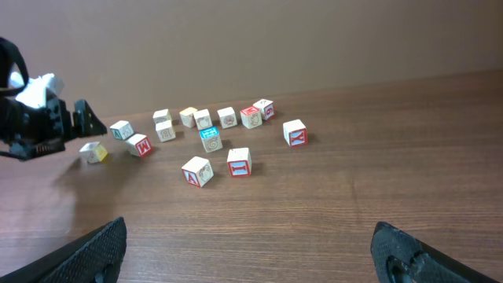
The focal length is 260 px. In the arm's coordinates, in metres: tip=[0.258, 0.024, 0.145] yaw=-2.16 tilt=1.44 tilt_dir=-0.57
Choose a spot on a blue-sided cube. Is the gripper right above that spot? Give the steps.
Blue-sided cube: pixel (210, 134)
Going straight down, the gripper lands: below the image
Gap right in the image ≈ -0.089 m
Gap up in the image ≈ 0.309 m
Image right, in the arm's axes = (cos(yaw), sin(yaw)) = (cos(-2.16), sin(-2.16)) = (-0.556, -0.831)
Image up, in the arm's axes = (-sin(yaw), cos(yaw)) = (0.831, -0.556)
Move = gap right × image right + gap up × image up = -0.089 × (-0.556, -0.831) + 0.309 × (0.831, -0.556) = (0.306, -0.098) m
New position = tip + move = (0.258, 0.024) + (0.306, -0.098) = (0.564, -0.074) m
Length of the move = √(0.306² + (-0.098)²) = 0.321 m
Lined up (within 0.02 m)? 0.321 ≥ 0.02, so no
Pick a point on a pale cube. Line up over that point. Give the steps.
Pale cube: pixel (294, 128)
Going straight down, the gripper lands: below the image
Gap right in the image ≈ 0.051 m
Gap up in the image ≈ 0.289 m
Image right, in the arm's axes = (cos(yaw), sin(yaw)) = (cos(-2.16), sin(-2.16)) = (-0.556, -0.831)
Image up, in the arm's axes = (-sin(yaw), cos(yaw)) = (0.831, -0.556)
Move = gap right × image right + gap up × image up = 0.051 × (-0.556, -0.831) + 0.289 × (0.831, -0.556) = (0.212, -0.203) m
New position = tip + move = (0.258, 0.024) + (0.212, -0.203) = (0.470, -0.179) m
Length of the move = √(0.212² + (-0.203)²) = 0.294 m
Lined up before moving (within 0.02 m)? 0.294 ≥ 0.02, so no
